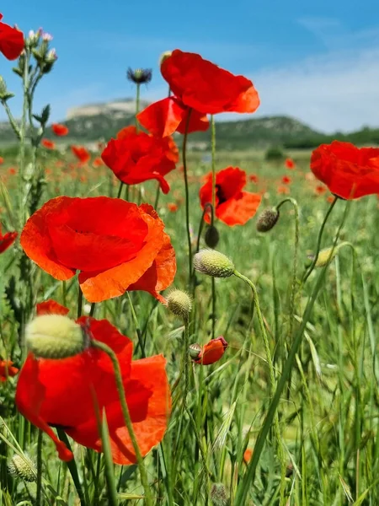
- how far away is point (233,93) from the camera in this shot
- Approx. 0.562 m.
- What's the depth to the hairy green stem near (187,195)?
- Approx. 0.578 m.
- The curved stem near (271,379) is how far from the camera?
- Approx. 0.385 m.
